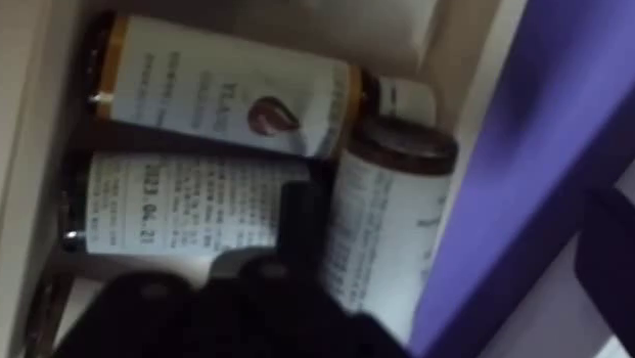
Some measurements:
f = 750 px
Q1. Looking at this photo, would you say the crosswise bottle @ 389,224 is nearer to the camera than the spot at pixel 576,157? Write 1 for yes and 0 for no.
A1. 1

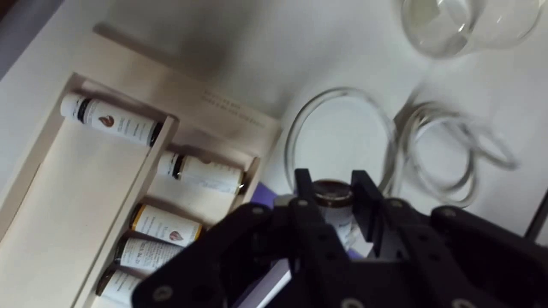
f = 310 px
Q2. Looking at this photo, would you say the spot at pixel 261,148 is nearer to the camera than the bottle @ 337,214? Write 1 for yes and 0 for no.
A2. 0

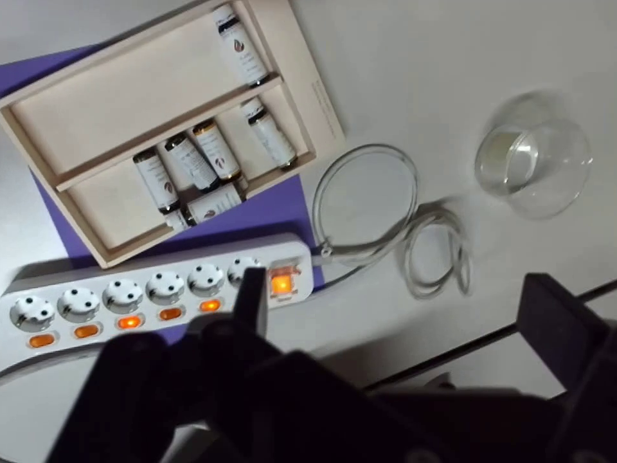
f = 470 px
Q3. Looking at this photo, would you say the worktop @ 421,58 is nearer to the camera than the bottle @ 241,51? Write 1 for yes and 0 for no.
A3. 0

